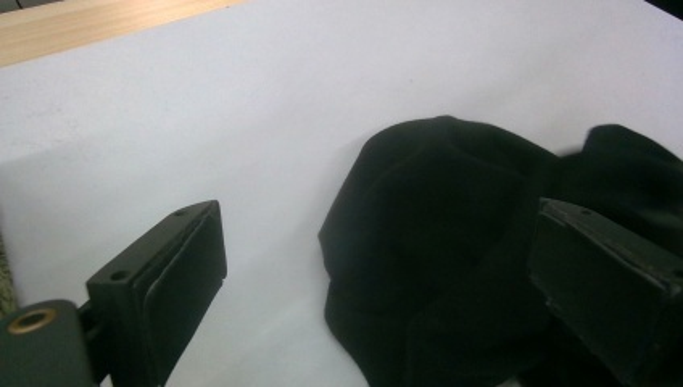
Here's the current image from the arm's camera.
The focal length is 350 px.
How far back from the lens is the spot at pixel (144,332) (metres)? It's 0.062 metres away.
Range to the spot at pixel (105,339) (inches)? Roughly 2.4 inches from the viewpoint.
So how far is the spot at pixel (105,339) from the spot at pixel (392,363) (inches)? Straight line: 4.8 inches.
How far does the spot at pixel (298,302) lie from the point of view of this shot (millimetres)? Approximately 174 millimetres.
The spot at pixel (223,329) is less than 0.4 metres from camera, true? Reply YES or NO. YES
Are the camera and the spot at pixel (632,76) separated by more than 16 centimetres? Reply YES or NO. YES
